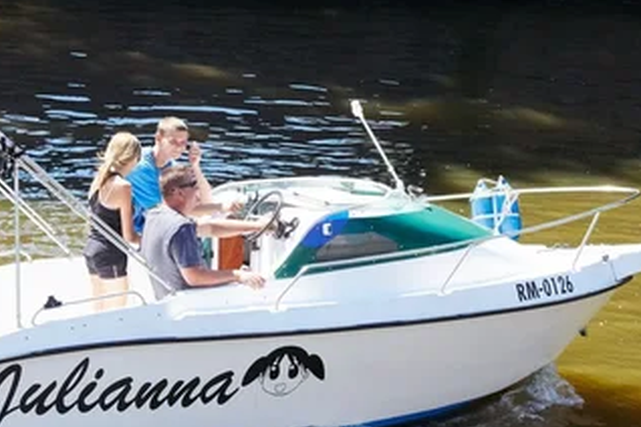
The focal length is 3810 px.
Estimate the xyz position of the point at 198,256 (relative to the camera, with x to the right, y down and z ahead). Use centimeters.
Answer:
(-59, 21, 1837)

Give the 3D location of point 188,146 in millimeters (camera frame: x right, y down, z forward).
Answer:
(-696, -356, 20050)

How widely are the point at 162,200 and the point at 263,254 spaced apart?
59cm

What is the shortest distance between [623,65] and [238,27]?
404 centimetres

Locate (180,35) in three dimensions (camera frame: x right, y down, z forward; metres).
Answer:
(-1.37, -1.75, 37.27)

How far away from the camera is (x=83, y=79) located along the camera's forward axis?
109ft

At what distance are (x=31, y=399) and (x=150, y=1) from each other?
2324 centimetres

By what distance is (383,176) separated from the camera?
27840mm

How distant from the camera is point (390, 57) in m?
36.5

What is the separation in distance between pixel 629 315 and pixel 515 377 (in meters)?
3.45

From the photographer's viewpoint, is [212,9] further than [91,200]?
Yes

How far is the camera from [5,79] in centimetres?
3263

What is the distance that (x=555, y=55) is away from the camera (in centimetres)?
3759

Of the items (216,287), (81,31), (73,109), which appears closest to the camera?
(216,287)

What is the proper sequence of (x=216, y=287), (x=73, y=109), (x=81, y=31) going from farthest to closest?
(x=81, y=31) → (x=73, y=109) → (x=216, y=287)

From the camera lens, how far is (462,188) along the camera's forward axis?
27664 mm

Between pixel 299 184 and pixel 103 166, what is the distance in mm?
2288

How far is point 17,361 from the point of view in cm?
1740

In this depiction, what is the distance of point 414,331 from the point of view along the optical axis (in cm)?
1879

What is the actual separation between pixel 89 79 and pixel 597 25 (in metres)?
9.41

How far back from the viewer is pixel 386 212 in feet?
63.0

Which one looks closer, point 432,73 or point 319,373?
point 319,373

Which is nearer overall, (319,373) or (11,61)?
(319,373)
